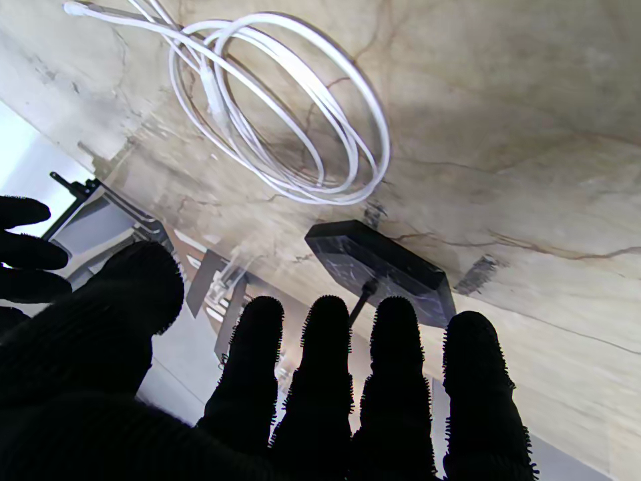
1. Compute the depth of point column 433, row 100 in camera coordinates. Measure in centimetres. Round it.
10 cm
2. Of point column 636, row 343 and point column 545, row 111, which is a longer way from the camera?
Point column 636, row 343
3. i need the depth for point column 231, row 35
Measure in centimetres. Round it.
12 cm
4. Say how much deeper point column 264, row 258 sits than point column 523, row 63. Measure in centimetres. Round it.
36 cm
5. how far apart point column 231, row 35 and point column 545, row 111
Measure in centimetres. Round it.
10 cm
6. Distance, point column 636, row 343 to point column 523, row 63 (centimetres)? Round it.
12 cm
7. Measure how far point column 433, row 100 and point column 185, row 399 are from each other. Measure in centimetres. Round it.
62 cm
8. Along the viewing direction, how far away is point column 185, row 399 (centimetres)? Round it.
58 cm
